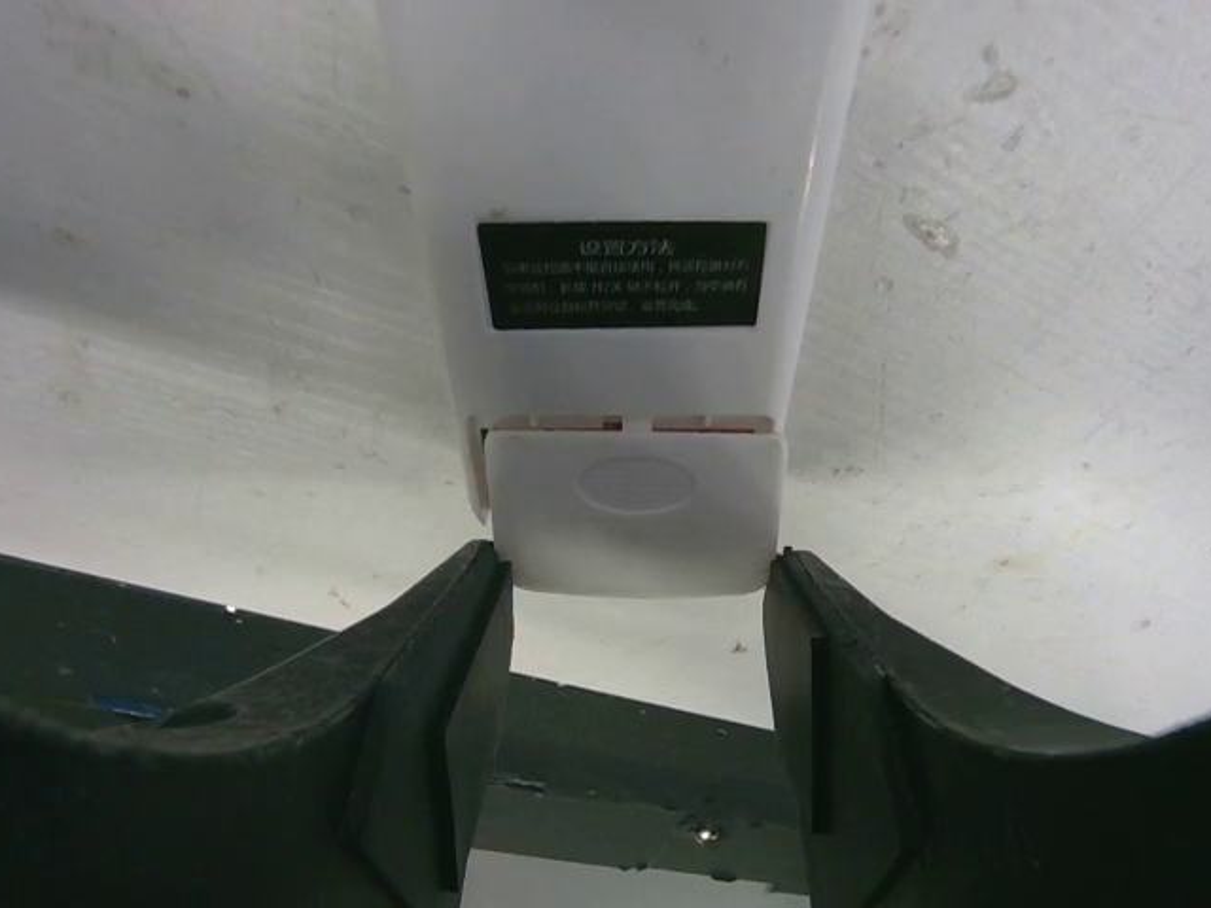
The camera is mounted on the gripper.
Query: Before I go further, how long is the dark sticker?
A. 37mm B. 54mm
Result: A. 37mm
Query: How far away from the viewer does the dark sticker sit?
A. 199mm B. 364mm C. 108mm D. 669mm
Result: C. 108mm
